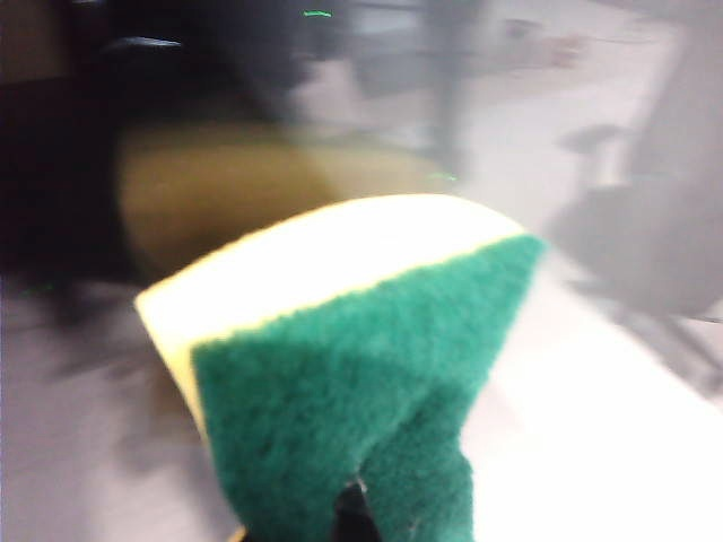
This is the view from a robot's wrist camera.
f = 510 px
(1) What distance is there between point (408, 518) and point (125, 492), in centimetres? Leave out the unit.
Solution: 59.2
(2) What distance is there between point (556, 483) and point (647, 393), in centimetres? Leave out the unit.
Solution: 20.3
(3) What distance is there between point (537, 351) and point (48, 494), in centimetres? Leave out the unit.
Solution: 64.0
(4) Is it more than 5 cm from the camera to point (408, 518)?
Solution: Yes
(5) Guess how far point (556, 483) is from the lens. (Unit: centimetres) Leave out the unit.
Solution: 58.1
